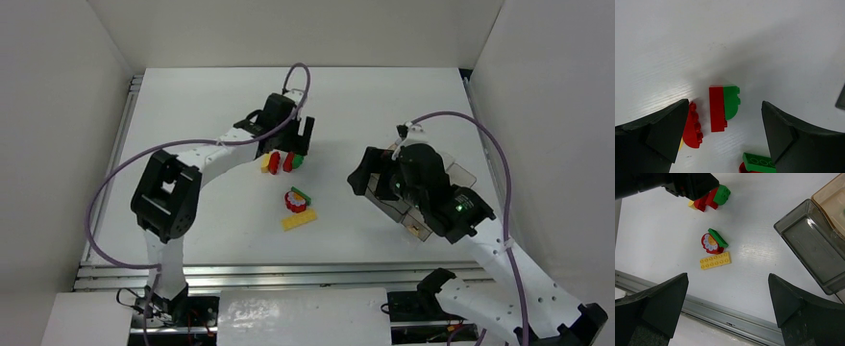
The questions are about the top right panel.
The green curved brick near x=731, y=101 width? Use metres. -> 0.025 m
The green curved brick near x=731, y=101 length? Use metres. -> 0.045 m
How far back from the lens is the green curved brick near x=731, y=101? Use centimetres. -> 19.7 cm
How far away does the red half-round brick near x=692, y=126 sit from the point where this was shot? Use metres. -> 0.195 m
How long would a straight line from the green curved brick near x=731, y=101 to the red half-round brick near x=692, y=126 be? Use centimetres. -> 6.5 cm
